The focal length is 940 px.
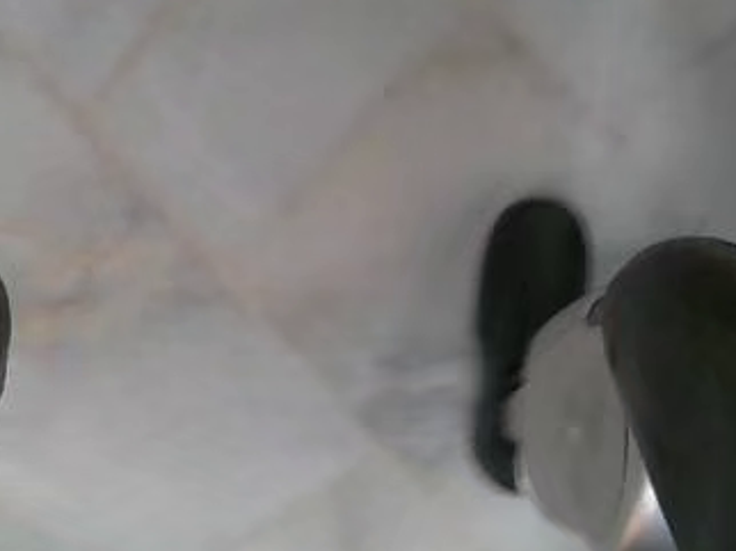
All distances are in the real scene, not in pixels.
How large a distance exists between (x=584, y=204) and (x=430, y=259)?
103mm

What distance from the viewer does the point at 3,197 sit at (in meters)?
0.587

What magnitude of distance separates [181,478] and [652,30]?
418 mm

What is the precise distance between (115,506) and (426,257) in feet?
0.874

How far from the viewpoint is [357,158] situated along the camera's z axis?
0.598m

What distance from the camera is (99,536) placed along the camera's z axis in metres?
0.617

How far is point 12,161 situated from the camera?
22.99 inches

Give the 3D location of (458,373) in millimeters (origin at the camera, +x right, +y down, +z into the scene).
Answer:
(57, 63, 618)

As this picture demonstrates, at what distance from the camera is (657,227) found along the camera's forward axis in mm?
617

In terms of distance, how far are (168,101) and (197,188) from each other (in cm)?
5.9

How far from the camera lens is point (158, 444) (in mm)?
612

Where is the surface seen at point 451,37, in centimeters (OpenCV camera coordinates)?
(5.1, -15.0, 59.2)

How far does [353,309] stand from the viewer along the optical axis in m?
0.609

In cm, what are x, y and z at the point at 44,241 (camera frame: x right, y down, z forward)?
(-21.3, -2.3, 59.2)

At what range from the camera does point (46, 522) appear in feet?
2.012

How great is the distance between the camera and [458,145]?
0.601 m

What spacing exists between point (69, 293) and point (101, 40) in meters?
0.168

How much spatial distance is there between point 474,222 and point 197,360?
0.201 meters
